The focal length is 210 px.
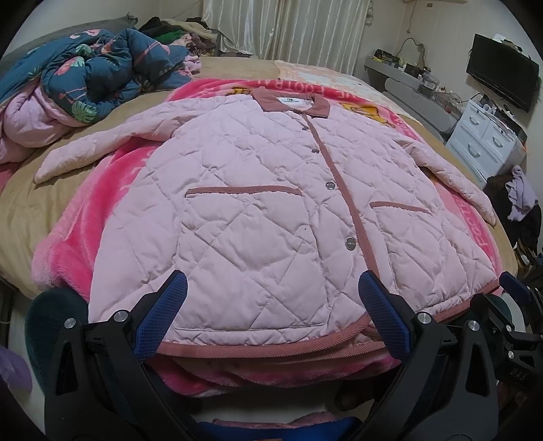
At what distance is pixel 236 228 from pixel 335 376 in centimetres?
22.2

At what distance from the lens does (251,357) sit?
15.7 cm

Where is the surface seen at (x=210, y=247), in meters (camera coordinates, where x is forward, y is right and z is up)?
(0.198, -0.060, -0.031)

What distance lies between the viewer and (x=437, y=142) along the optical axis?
69.7cm

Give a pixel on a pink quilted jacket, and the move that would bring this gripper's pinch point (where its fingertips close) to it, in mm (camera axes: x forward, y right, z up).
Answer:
(258,210), offset (97, -14, 40)

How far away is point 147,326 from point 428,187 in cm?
47.3

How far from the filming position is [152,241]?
0.622 ft

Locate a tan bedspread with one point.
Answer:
(20, 217)

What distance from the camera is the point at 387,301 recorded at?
78mm

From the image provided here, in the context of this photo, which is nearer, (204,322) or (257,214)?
(204,322)

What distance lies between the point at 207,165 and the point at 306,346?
10.19 inches

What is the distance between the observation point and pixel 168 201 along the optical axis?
23.1 centimetres

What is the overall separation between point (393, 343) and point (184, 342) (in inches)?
6.69

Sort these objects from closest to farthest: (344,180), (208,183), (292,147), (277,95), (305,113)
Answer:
1. (208,183)
2. (344,180)
3. (292,147)
4. (305,113)
5. (277,95)

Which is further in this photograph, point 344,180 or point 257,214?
point 344,180

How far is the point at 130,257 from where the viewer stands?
0.547 ft

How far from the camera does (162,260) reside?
18.3 centimetres

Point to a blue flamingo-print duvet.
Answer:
(102, 78)

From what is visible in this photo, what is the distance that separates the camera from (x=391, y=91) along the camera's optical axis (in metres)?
1.771

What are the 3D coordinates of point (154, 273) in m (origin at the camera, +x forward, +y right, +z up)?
(0.173, -0.112, -0.055)
